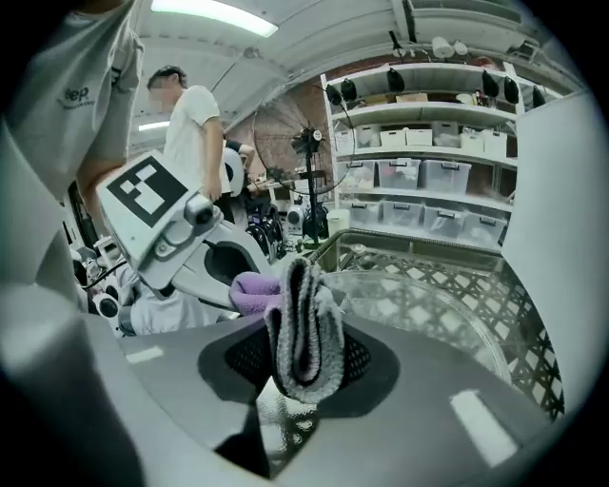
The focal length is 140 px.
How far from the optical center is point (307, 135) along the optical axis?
2.642 feet

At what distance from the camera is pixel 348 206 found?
5.113 ft

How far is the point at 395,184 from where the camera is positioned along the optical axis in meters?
1.223

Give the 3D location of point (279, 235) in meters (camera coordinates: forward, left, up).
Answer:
(1.637, 0.302, 0.055)

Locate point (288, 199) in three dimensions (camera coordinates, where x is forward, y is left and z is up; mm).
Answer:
(2788, 331, 819)

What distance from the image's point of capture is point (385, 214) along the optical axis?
141.4 cm

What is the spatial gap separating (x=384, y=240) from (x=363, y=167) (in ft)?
4.305

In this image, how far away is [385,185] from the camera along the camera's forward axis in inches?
50.72

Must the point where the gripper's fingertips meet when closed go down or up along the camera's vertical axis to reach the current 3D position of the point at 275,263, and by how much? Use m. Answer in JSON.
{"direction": "down", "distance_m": 0.190}

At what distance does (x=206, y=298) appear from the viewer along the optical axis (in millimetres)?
104

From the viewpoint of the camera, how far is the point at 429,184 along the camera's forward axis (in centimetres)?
103.3

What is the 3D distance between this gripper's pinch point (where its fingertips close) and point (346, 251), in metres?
0.207

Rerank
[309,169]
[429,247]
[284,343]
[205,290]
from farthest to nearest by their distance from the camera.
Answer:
[309,169] → [429,247] → [205,290] → [284,343]

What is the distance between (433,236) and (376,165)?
923 millimetres

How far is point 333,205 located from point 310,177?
89.1cm

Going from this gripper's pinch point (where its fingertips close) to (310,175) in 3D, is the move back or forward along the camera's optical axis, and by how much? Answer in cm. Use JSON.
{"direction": "forward", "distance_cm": 90.2}

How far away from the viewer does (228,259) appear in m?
0.141

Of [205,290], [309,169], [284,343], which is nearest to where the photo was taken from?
[284,343]

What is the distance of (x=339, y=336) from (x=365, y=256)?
8.62 inches

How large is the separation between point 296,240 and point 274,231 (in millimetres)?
347

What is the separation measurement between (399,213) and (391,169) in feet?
1.484

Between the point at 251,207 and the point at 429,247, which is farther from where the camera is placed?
the point at 251,207

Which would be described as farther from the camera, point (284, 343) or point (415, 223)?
point (415, 223)

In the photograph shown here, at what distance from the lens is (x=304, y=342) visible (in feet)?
0.243

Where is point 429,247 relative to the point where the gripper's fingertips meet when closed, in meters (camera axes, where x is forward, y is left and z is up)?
(0.125, -0.254, 0.038)

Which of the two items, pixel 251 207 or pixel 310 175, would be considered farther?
pixel 251 207

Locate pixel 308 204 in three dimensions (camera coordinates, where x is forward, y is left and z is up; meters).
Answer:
(2.003, -0.049, 0.503)
